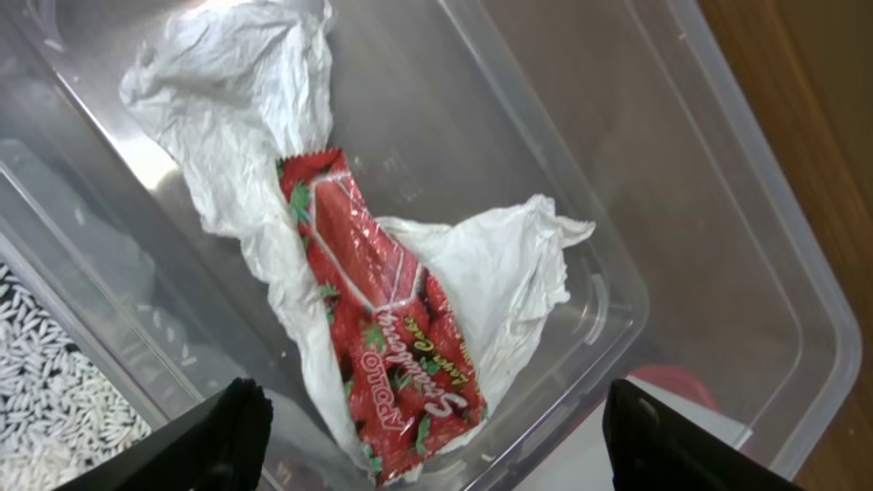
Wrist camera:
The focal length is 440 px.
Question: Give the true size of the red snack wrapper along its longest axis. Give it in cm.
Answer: 13.2

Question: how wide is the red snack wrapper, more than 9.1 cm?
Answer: No

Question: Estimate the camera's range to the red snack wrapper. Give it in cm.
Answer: 18.0

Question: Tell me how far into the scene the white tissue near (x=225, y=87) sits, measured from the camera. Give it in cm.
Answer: 16.5

